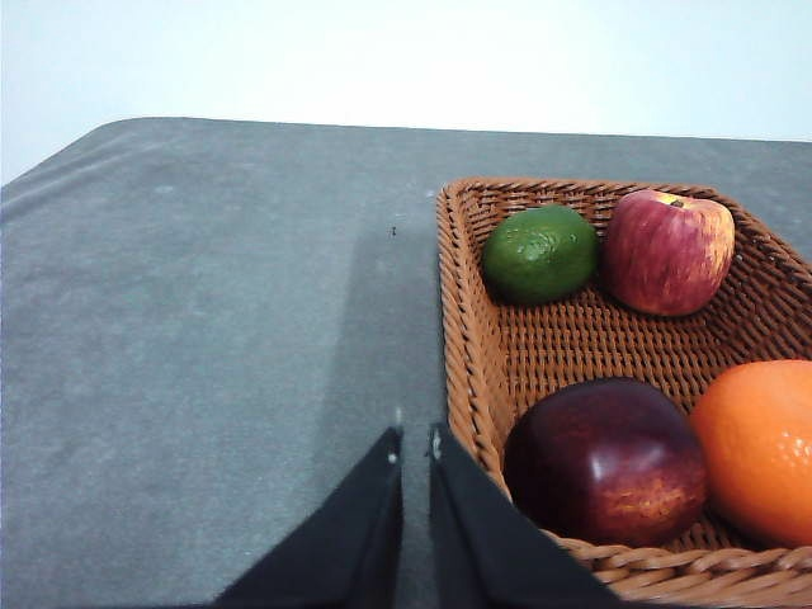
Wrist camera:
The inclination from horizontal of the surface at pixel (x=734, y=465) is 66°.
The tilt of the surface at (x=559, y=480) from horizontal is 60°.
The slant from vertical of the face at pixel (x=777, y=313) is 26°.
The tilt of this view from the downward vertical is 57°.
